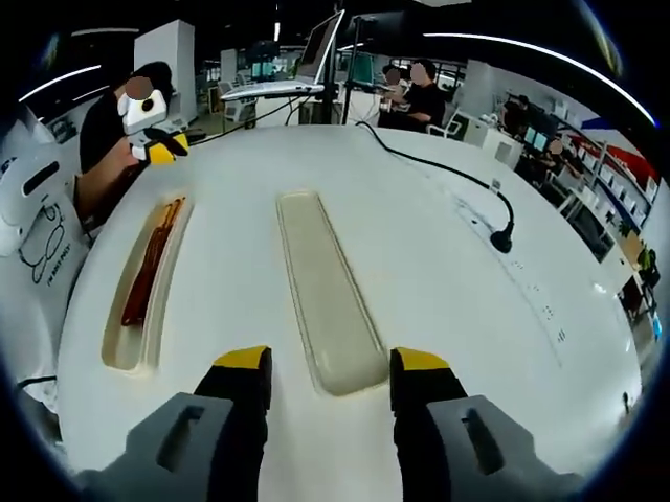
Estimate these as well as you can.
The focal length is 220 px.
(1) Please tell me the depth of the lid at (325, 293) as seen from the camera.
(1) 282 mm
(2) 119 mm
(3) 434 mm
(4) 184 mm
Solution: 4
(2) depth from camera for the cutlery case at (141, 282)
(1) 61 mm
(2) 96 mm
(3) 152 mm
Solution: 3
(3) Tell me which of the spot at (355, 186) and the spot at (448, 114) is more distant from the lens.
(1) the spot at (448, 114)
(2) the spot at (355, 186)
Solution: 1
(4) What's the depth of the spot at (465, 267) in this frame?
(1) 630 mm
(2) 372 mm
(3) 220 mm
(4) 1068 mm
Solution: 3
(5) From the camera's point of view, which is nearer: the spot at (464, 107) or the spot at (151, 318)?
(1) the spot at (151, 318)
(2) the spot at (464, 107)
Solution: 1
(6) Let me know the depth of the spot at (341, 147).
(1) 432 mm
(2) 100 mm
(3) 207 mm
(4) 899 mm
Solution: 1
